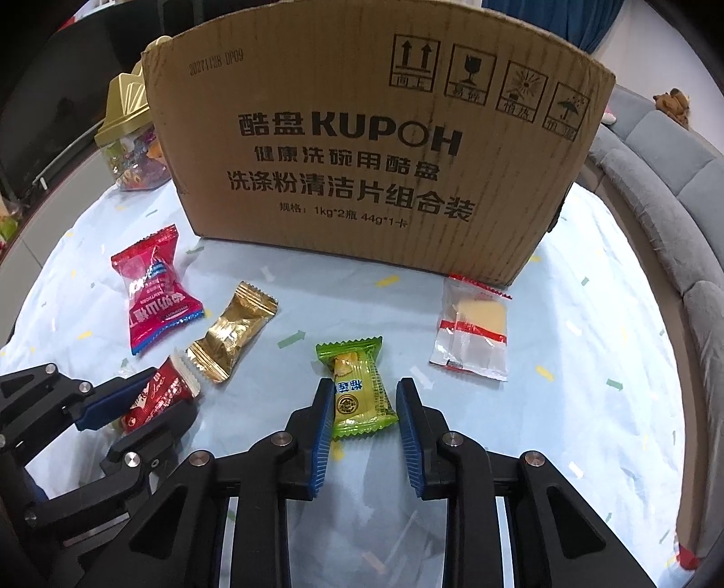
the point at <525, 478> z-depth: 6 cm
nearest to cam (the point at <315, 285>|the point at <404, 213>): The point at <404, 213>
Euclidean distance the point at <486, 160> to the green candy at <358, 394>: 12 cm
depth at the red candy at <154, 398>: 10 cm
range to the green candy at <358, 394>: 11 cm
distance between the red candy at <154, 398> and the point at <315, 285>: 11 cm
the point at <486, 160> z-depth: 10 cm
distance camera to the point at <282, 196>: 14 cm
